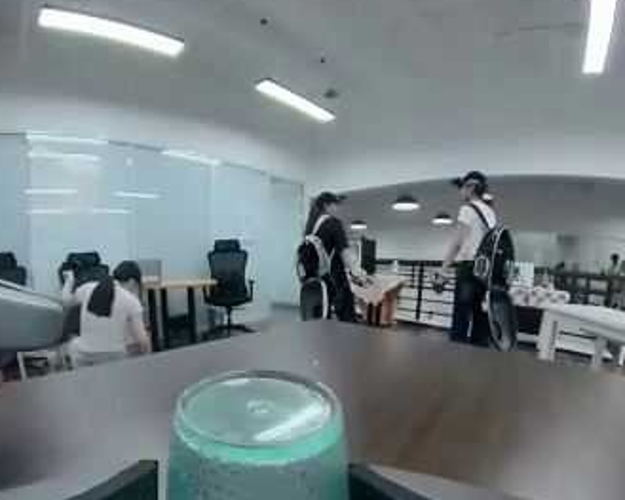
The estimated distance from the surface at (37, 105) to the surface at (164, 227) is 201 centimeters.
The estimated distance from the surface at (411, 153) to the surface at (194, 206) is 316 centimeters.
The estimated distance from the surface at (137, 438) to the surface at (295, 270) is 487 centimeters.
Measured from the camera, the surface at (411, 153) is 434 centimeters away.
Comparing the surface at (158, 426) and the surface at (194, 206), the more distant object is the surface at (194, 206).
